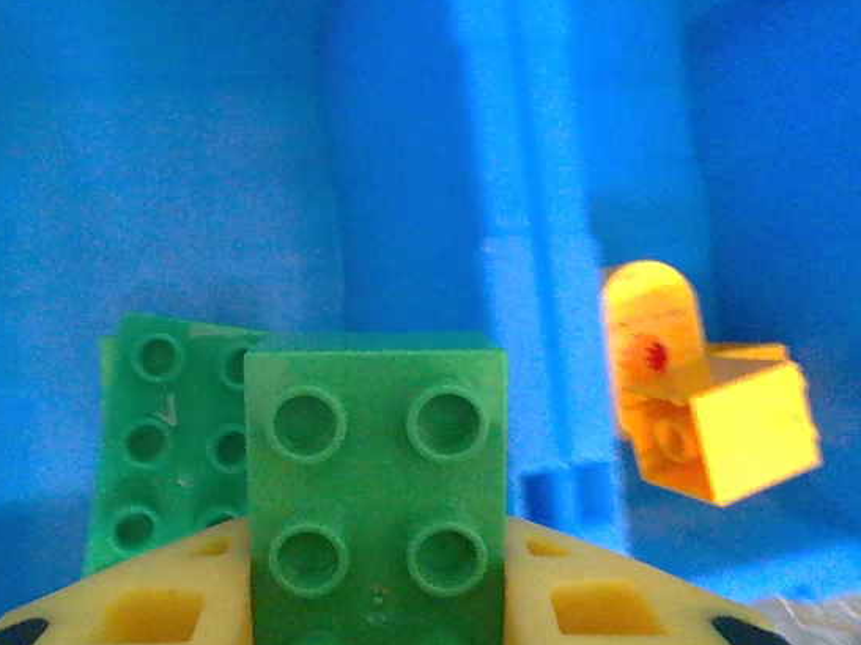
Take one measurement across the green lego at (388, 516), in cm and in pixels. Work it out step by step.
True span ≈ 3.1 cm
Edges: (251, 516), (504, 516)
Span in pixels = 504 - 251 = 253 px
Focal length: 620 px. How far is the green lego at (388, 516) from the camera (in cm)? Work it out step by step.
Distance from the camera = focal length * true span / span in pixels = 620 * 3.1 / 253 = 7.6 cm
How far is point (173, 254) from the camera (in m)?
0.200
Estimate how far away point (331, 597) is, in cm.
7.6
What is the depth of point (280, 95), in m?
0.210
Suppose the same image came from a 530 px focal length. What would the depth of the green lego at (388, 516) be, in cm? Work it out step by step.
Distance from the camera = focal length * true span / span in pixels = 530 * 3.1 / 253 = 6.5 cm
